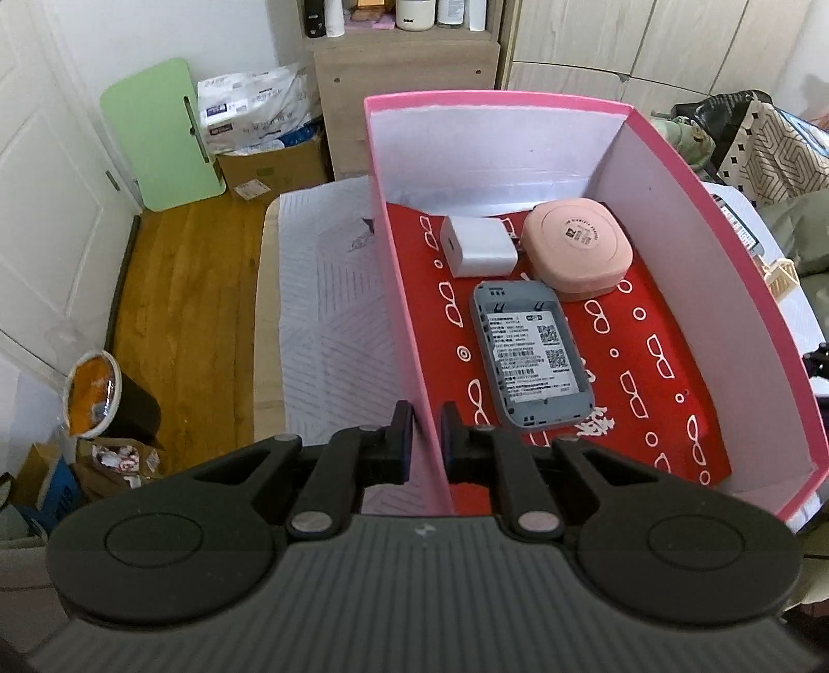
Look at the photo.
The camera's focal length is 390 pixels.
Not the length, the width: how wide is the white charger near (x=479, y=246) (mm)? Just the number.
49

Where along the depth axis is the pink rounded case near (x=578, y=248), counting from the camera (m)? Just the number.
0.251

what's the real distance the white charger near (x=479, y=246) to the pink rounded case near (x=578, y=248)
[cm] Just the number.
7.1

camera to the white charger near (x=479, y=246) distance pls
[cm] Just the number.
25.0

